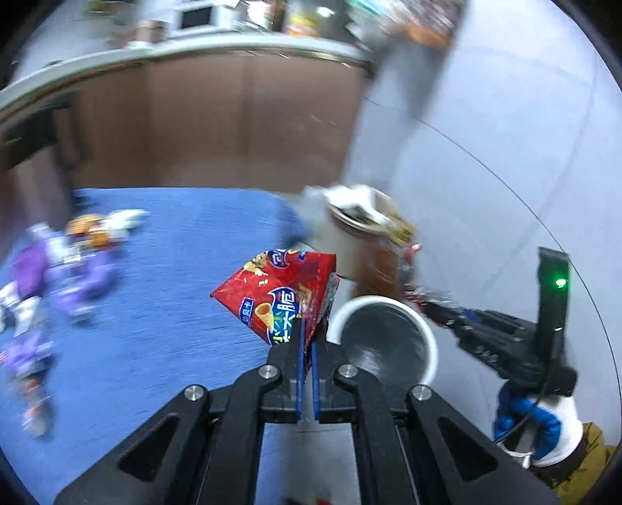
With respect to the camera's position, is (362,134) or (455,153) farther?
(362,134)

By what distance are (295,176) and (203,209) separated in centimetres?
75.4

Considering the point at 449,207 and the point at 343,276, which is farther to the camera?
the point at 343,276

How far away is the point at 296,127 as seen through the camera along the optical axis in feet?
2.804

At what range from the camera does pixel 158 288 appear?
0.778ft

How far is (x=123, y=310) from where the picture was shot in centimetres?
20.7

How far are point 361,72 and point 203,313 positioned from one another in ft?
3.076

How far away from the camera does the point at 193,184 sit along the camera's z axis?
1.005 metres

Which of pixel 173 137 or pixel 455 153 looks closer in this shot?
pixel 455 153

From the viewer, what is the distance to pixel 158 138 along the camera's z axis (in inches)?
31.35

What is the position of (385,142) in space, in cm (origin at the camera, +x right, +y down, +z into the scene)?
(27.6, -42.2, 74.1)

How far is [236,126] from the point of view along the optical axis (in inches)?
32.58

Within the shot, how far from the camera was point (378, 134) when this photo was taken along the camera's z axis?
2.358 feet

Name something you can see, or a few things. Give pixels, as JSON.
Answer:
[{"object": "red crinkly foil snack bag", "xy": [281, 293]}]

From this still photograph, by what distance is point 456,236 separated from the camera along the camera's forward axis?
51.2 cm

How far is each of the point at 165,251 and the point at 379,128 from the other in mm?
752

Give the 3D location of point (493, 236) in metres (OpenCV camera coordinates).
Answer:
(0.390, -0.052, 0.387)

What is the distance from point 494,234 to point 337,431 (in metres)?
0.624
